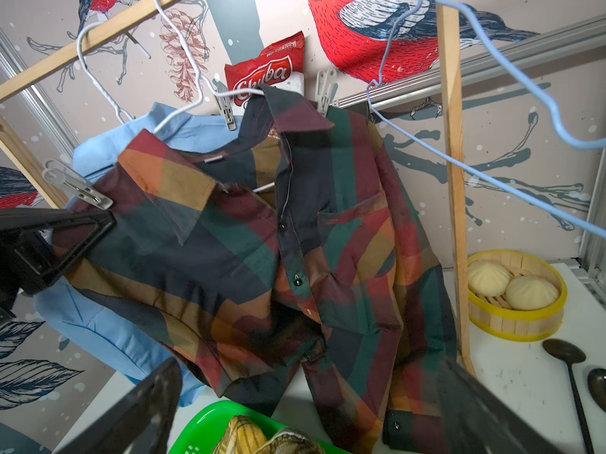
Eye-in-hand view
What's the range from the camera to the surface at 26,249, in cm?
Roughly 22.4 cm from the viewpoint.
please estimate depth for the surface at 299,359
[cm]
Looks like 45.6 cm.
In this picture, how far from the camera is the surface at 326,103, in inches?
Somewhere near 13.3 in.
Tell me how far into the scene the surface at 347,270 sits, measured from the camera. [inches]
Somewhere near 16.3 in.
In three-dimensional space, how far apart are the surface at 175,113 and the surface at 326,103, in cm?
Just about 19.8 cm.
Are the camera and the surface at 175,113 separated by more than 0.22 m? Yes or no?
yes
